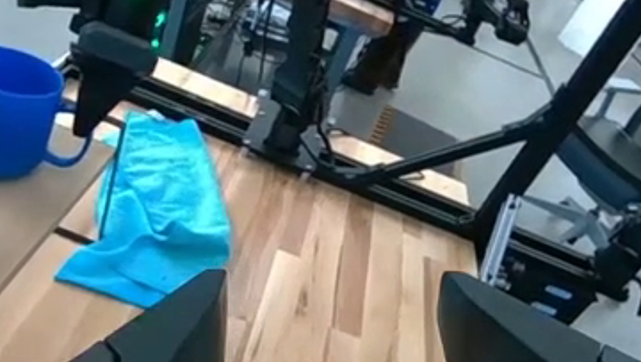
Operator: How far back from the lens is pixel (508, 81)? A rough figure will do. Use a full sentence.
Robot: From the viewpoint of this photo, pixel (508, 81) is 459cm away.
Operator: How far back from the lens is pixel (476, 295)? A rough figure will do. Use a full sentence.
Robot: From the viewpoint of this photo, pixel (476, 295) is 9cm away.
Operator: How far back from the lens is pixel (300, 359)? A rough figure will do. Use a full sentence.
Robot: From the viewpoint of this photo, pixel (300, 359) is 66cm away.
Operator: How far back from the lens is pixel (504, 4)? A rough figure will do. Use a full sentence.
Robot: From the viewpoint of this photo, pixel (504, 4) is 186cm away.
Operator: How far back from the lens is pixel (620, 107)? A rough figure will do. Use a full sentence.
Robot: From the viewpoint of this photo, pixel (620, 107) is 332cm away.
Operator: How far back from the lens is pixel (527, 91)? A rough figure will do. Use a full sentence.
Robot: From the viewpoint of this photo, pixel (527, 91) is 452cm away.
